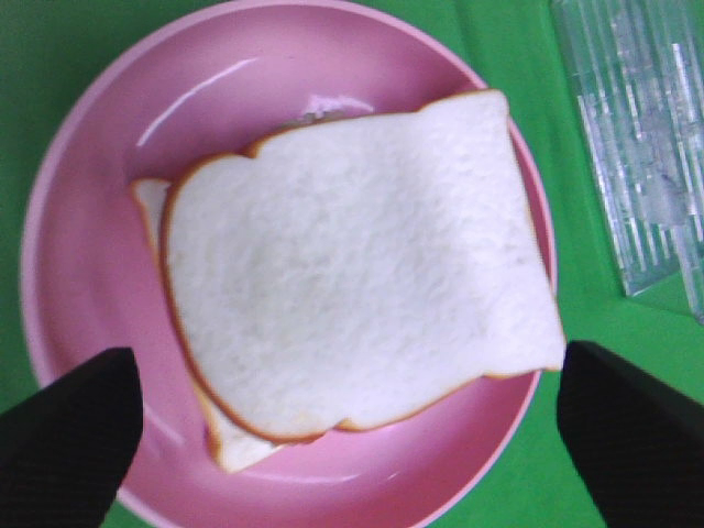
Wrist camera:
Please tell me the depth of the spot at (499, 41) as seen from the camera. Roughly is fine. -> 0.27 m
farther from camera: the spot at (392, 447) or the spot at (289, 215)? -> The spot at (392, 447)
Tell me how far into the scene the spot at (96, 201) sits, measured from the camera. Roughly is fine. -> 0.18 m
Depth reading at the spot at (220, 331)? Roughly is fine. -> 0.18 m
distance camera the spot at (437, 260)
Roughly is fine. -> 0.19 m
